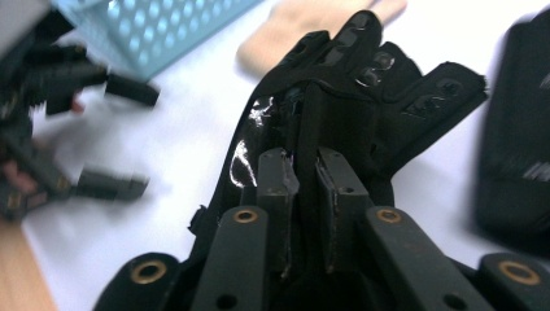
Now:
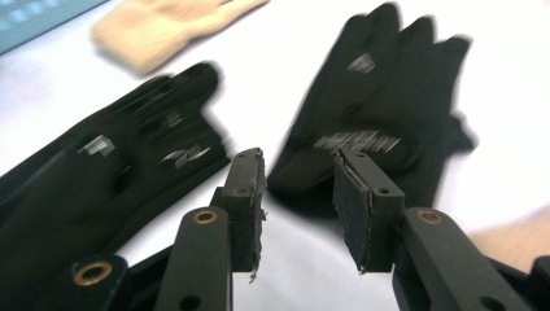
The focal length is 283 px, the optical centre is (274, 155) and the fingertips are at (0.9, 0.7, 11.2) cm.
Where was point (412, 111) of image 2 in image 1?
out of view
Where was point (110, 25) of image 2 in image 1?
[259, 45]
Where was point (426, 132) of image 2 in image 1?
out of view
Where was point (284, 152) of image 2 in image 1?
[483, 182]
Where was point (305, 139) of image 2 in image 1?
[508, 167]
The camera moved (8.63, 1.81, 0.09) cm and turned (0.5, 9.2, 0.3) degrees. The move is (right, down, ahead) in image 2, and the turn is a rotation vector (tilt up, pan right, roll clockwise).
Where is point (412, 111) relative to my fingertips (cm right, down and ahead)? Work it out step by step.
Same point in image 1: out of view, so can't triangulate
Estimated depth ≈ 17.3 cm
Right of the camera = (x − centre x) × depth ÷ focal length = (412 − 274) × 17.3 ÷ 283 = 8.4 cm
Down from the camera = (y − centre y) × depth ÷ focal length = (111 − 155) × 17.3 ÷ 283 = -2.7 cm
Offset = (right, down, depth) − fingertips = (8.4, -2.7, 17.3) − (0.9, 0.7, 11.2) = (7.5, -3.4, 6.1) cm
Between the fingers? no
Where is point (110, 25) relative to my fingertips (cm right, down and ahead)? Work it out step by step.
Same point in image 1: (259, 45)
Lens distortion: small
Without the rotation = (259, 45) rotated by (-0.5, -9.2, -0.3) degrees = (212, 46)
Shift in x = 212 − 110 = 102 px
Pixels from centre = 212 − 274 = -62 px
Depth = (focal length × move right − pixels from centre × move ahead) ÷ shift = (283 × 8.63 − (-62) × 0.09) ÷ 102 = (2442.29 − (-5.58)) ÷ 102 = 2447.87 ÷ 102 = 24.0 cm
Right of the camera ≈ -14.0 cm
Down from the camera ≈ -11.2 cm
Offset = (right, down, depth) − fingertips = (-14.0, -11.2, 24.0) − (0.9, 0.7, 11.2) = (-14.9, -11.9, 12.8) cm
Between the fingers? no
